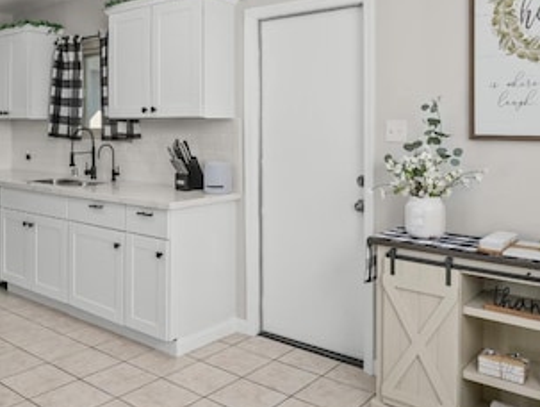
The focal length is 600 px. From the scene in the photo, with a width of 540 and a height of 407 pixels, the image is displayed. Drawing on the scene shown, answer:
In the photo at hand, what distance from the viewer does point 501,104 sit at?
2907 millimetres

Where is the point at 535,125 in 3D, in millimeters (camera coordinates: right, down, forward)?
(1182, -364, 2832)

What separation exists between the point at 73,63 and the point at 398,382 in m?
3.43

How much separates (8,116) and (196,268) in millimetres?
2591

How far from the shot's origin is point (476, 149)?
9.90ft

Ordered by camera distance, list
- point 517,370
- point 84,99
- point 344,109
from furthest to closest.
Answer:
point 84,99 > point 344,109 > point 517,370

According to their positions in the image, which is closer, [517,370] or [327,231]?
[517,370]

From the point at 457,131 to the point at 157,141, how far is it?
219 centimetres

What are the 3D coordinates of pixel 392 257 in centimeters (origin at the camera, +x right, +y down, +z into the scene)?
(55, 23, 289)

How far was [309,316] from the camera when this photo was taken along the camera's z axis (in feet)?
12.5

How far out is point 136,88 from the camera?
4.00m

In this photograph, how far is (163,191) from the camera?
3.97 m

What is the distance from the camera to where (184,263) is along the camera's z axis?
3595 mm

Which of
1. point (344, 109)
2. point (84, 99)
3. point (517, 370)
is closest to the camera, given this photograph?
point (517, 370)

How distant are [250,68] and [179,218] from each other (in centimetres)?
106

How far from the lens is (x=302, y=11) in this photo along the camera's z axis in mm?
3499

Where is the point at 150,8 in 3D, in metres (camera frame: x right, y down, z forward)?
(-0.80, -1.31, 3.81)

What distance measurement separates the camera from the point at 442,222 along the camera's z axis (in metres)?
2.96

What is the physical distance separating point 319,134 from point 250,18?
87 centimetres

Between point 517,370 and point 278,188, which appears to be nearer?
point 517,370

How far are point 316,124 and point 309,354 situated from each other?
1363 mm

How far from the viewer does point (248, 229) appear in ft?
12.8
